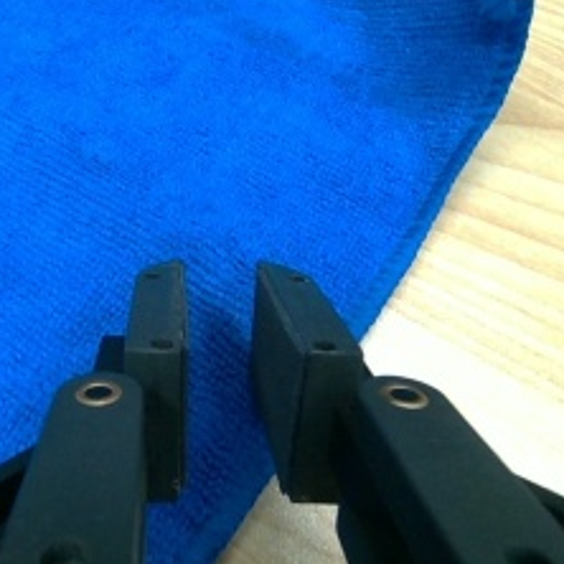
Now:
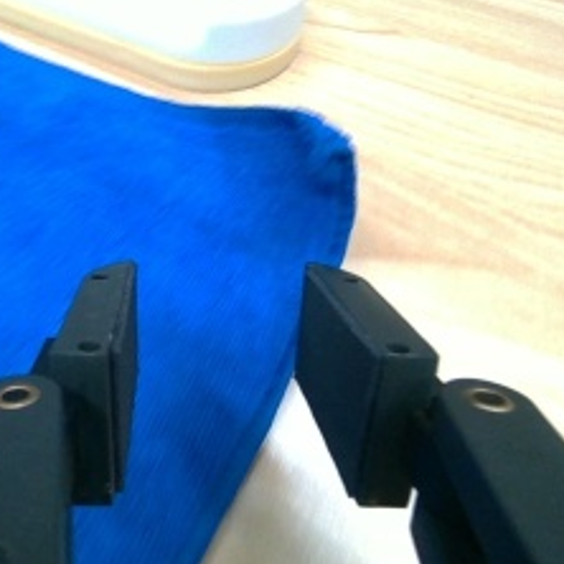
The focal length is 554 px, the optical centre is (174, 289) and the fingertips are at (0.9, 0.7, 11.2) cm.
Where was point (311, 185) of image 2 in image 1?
[474, 32]
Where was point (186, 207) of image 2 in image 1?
[326, 60]
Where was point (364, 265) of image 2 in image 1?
[503, 131]
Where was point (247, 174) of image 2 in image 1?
[395, 28]
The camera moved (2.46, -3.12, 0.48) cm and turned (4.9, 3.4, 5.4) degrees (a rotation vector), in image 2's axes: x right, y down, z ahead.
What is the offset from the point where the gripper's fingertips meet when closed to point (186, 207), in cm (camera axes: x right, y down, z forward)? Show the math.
In image 1: (326, 60)
Lens distortion: small
Corrected for the turn = (326, 60) rotated by (-4.9, -3.4, -5.4) degrees = (268, 105)
Disparity in y = 105 - 207 = -102 px
Pixels from centre = 105 - 289 = -184 px
Depth = (focal length · move down - pixels from centre · move ahead) / disparity = (554 · (-3.12) - (-184) · 0.48) / (-102) = (-1728.48 - (-88.32)) / (-102) = -1640.16 / (-102) = 16.1 cm
Right of the camera = (x - centre x) · depth / focal length = (186 - 174) · 16.1 / 554 = 0.3 cm
Down from the camera = (y - centre y) · depth / focal length = (207 - 289) · 16.1 / 554 = -2.4 cm
Offset = (right, down, depth) - fingertips = (0.3, -2.4, 16.1) - (0.9, 0.7, 11.2) = (-0.6, -3.1, 4.9) cm
Would closing now pinch that exact spot? no
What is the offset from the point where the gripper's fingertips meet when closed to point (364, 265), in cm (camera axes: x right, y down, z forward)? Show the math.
In image 1: (503, 131)
Lens distortion: small
Corrected for the turn = (503, 131) rotated by (-4.9, -3.4, -5.4) degrees = (440, 158)
Disparity in y = 158 - 265 = -107 px
Pixels from centre = 158 - 289 = -131 px
Depth = (focal length · move down - pixels from centre · move ahead) / disparity = (554 · (-3.12) - (-131) · 0.48) / (-107) = (-1728.48 - (-62.88)) / (-107) = -1665.6 / (-107) = 15.6 cm
Right of the camera = (x - centre x) · depth / focal length = (364 - 174) · 15.6 / 554 = 5.4 cm
Down from the camera = (y - centre y) · depth / focal length = (265 - 289) · 15.6 / 554 = -0.7 cm
Offset = (right, down, depth) - fingertips = (5.4, -0.7, 15.6) - (0.9, 0.7, 11.2) = (4.5, -1.4, 4.4) cm
Would closing now pinch that exact spot? no
